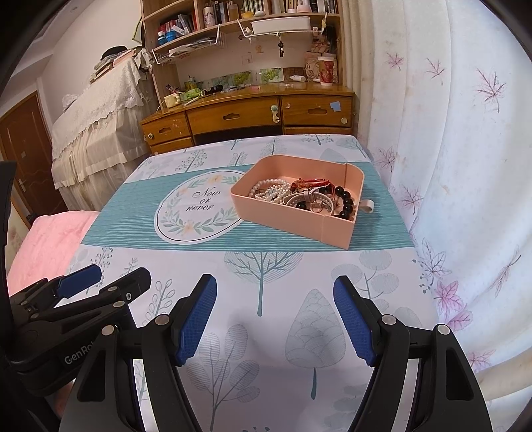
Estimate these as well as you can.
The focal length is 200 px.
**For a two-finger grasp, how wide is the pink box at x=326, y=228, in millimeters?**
186 millimeters

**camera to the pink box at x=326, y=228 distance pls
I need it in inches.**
10 inches

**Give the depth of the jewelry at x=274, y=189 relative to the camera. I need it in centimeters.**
32 centimeters

